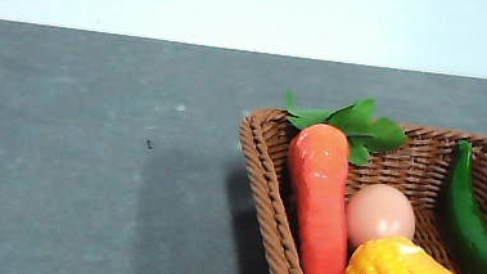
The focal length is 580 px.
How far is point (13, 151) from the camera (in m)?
0.425
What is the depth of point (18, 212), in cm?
36.3
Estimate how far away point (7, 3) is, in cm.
66.2
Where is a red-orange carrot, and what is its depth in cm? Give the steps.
Pixel: (318, 151)
Edge pixels: (298, 225), (346, 225)
Span in pixels = 346 − 298 = 48 px
Physical span ≈ 2.8 cm
Depth = focal length × physical span / span in pixels = 580 × 2.8 / 48 = 33.8 cm
